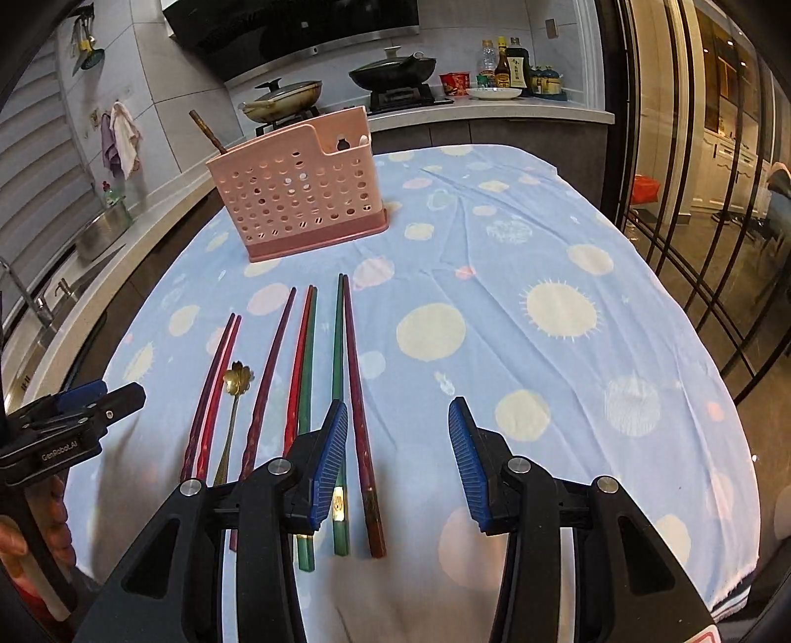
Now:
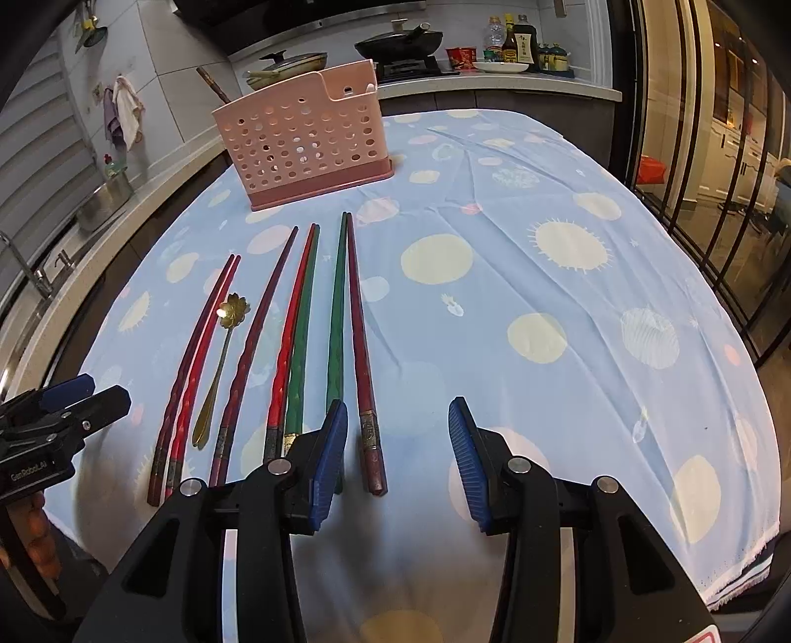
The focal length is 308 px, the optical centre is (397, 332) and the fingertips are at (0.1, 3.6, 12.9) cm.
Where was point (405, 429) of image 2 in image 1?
[401, 504]
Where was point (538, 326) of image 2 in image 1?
[524, 404]
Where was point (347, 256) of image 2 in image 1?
[345, 326]
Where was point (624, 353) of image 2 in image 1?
[605, 425]
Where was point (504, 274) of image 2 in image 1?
[495, 348]
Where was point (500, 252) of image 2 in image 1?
[491, 324]
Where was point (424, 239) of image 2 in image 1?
[419, 308]
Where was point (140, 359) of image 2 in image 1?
[149, 418]
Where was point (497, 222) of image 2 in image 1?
[490, 288]
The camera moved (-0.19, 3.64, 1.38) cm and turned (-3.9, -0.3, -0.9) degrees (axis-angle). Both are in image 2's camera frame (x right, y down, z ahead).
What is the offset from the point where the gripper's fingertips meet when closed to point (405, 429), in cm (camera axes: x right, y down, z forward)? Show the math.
Match in image 1: (401, 504)
Lens distortion: too large to triangulate
Depth ≈ 13.9 cm
Right of the camera = (x - centre x) * depth / focal length = (405 - 397) * 13.9 / 308 = 0.4 cm
Down from the camera = (y - centre y) * depth / focal length = (429 - 332) * 13.9 / 308 = 4.4 cm
Offset = (right, down, depth) - fingertips = (0.4, 4.4, 13.9) - (0.1, 3.6, 12.9) = (0.3, 0.8, 1.0) cm
Between the fingers? maybe
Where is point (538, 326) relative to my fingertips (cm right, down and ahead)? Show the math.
Match in image 1: (524, 404)
Lens distortion: too large to triangulate
Depth ≈ 16.1 cm
Right of the camera ≈ 8.0 cm
Down from the camera ≈ -0.3 cm
Offset = (right, down, depth) - fingertips = (8.0, -0.3, 16.1) - (0.1, 3.6, 12.9) = (7.9, -3.9, 3.2) cm
Between the fingers? no
